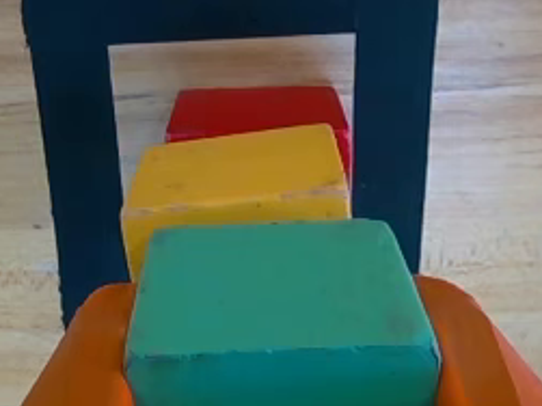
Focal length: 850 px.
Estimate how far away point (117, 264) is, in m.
0.241
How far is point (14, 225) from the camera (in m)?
0.237
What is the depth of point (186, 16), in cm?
21.2
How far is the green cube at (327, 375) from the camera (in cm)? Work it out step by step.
Physical span ≈ 3.9 cm
Edges: (131, 386), (440, 370)
Apparent span = √((440 − 131)² + (386 − 370)²) = 309 px
Distance = focal length × physical span / apparent span = 850 × 3.9 / 309 = 10.7 cm
